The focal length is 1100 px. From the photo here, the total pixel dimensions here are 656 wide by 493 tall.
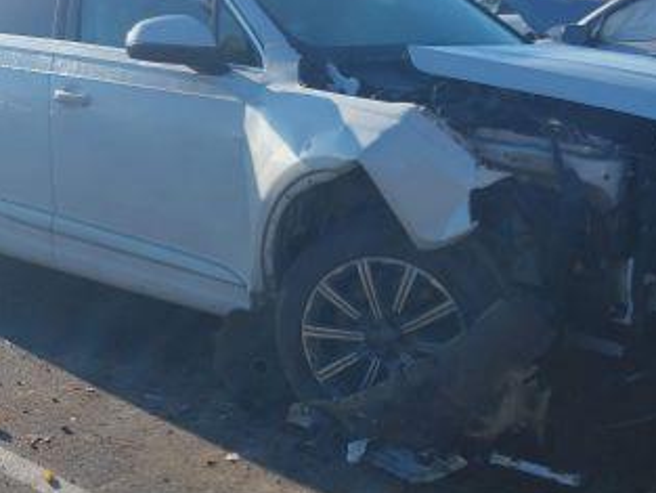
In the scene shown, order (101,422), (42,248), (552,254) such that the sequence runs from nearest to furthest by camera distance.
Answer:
(552,254) < (101,422) < (42,248)

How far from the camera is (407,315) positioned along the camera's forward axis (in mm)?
3916

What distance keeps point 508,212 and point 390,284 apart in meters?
0.49

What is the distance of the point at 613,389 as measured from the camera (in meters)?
3.72

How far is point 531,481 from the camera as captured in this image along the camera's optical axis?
3879 mm

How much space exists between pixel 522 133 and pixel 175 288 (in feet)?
5.34

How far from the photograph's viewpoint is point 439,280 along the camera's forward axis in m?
3.77

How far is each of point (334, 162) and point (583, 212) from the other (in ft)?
2.88

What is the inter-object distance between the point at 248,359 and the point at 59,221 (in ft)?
4.08

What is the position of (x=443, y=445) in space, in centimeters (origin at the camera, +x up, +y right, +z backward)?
(-67, 39, -373)

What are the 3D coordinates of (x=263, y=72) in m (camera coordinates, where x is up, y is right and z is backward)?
(0.68, -0.25, -4.29)

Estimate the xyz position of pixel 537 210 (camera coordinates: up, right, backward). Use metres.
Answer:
(0.12, 0.71, -3.74)

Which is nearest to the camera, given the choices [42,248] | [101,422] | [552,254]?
[552,254]

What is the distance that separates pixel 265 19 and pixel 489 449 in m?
1.90

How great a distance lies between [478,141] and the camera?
3900 millimetres

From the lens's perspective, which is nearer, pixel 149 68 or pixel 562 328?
pixel 562 328

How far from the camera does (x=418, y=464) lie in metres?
3.96

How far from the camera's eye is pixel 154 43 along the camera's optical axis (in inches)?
165

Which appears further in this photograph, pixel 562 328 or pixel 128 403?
pixel 128 403

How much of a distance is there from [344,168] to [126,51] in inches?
48.2

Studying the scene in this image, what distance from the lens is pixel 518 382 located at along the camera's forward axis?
141 inches

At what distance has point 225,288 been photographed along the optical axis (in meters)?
4.43

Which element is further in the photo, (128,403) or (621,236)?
(128,403)
